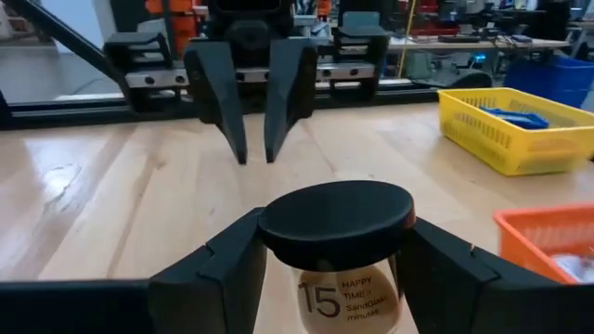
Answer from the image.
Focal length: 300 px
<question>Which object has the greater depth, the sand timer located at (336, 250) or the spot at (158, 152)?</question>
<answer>The more distant is the spot at (158, 152).</answer>
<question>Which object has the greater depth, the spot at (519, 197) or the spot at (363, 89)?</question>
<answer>The more distant is the spot at (519, 197).</answer>
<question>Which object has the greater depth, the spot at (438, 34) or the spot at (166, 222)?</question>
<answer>The more distant is the spot at (438, 34).</answer>
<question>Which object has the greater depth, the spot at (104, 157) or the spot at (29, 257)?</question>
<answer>The more distant is the spot at (104, 157).</answer>
